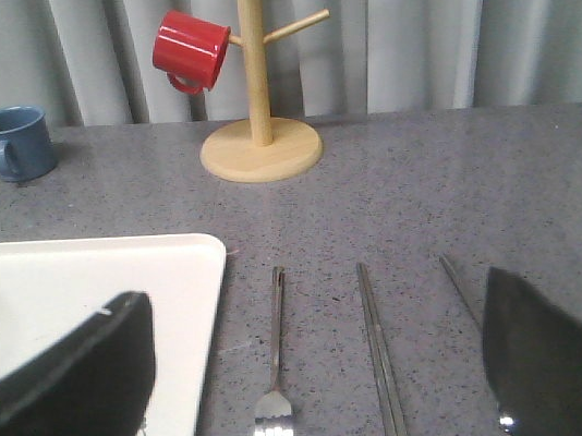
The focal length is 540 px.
gripper advance needed to reach the fork = 6.6 inches
jaw alignment to the fork = 1.1 inches left; 7.9 inches down
